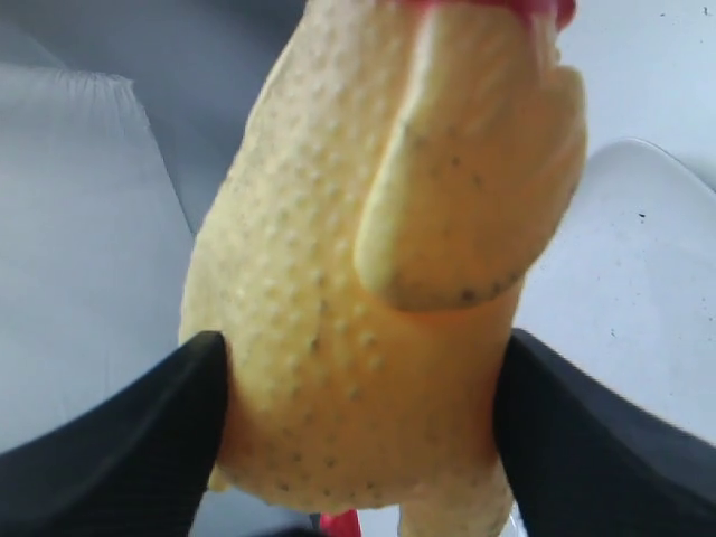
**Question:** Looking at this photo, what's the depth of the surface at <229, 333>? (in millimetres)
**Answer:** 108 mm

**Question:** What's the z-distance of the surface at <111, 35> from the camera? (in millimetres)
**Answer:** 668 mm

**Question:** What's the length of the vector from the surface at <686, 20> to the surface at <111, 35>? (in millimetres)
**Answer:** 617 mm

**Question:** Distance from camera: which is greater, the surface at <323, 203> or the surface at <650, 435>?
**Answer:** The surface at <323, 203>

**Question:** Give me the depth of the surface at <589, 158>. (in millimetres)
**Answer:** 321 mm

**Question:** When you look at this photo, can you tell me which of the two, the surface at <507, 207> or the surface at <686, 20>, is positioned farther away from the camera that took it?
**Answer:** The surface at <686, 20>

